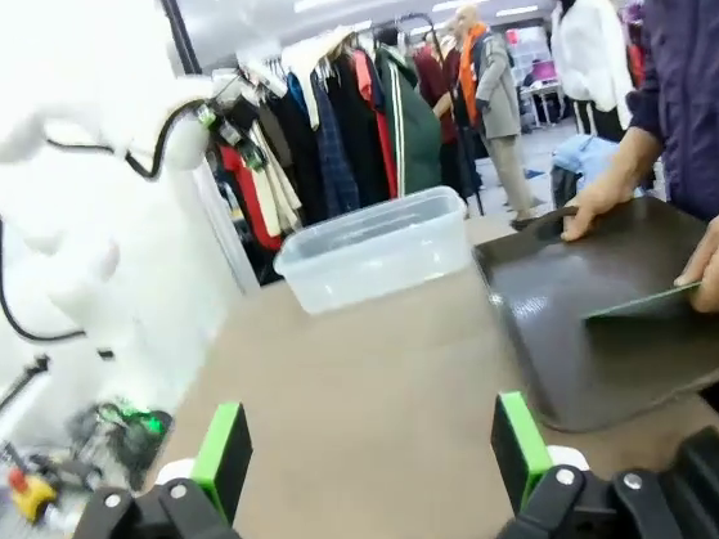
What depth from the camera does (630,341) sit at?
36.6cm

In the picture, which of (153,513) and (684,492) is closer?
(153,513)

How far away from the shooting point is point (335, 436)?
0.471 meters

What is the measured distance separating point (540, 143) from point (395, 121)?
4615 millimetres

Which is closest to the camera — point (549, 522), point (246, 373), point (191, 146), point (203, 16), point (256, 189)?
point (549, 522)

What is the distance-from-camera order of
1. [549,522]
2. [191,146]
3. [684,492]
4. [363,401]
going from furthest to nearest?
[191,146]
[363,401]
[684,492]
[549,522]

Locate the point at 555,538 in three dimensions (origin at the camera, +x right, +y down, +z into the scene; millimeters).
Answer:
(40, 55, 78)

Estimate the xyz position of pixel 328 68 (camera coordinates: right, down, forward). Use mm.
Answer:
(-131, -843, 1824)

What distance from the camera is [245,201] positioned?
2133 mm

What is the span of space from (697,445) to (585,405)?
0.101 metres

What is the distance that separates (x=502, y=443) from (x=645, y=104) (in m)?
0.627

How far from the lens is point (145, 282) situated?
1932mm

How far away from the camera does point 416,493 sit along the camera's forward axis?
14.28 inches

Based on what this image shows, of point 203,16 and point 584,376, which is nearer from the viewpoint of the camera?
point 584,376

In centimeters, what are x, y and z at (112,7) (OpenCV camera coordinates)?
(-104.1, -110.7, 153.8)

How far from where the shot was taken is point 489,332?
1.835 ft

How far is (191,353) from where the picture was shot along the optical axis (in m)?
2.066

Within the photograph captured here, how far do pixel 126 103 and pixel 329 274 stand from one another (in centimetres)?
52.7

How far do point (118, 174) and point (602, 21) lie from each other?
2337 millimetres

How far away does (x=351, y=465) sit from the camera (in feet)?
1.388

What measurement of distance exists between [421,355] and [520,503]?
465mm

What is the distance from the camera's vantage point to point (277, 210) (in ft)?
6.606

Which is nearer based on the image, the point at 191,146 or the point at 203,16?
the point at 191,146
